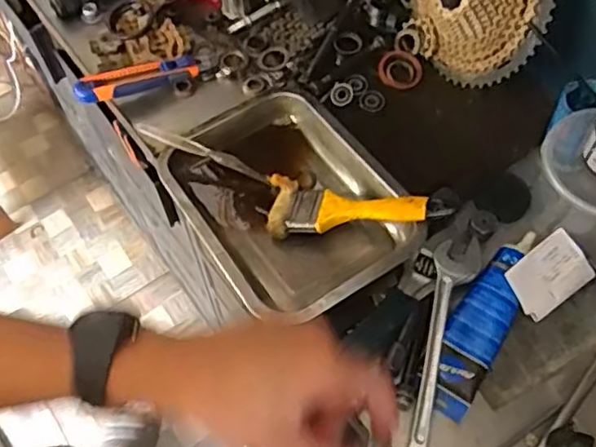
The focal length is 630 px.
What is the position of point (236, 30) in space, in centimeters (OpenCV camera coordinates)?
(-7.7, -24.4, 79.4)

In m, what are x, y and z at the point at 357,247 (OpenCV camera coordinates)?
(0.060, 0.024, 0.634)

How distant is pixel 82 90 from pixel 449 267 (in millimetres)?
444

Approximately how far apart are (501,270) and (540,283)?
0.119 ft

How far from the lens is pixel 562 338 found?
1.954 feet

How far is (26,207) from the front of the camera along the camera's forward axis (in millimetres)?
1740

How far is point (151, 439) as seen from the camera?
1.400 metres

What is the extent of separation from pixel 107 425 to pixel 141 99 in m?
0.877

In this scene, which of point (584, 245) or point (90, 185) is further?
point (90, 185)

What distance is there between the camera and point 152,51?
773 millimetres

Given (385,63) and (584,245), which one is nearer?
(584,245)

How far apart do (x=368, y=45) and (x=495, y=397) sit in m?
0.432

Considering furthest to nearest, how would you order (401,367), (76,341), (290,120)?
(290,120) > (401,367) > (76,341)

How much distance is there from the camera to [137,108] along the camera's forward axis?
2.474ft

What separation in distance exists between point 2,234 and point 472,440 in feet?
4.937

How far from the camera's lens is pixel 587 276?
615mm

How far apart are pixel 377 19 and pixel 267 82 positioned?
0.160 meters

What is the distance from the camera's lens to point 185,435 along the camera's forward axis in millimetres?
1428

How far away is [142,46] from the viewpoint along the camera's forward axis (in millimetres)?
769

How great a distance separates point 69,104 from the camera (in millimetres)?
1505

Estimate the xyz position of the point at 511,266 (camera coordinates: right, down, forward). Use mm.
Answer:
(204, 41, 600)

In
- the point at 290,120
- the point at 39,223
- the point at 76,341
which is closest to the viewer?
the point at 76,341
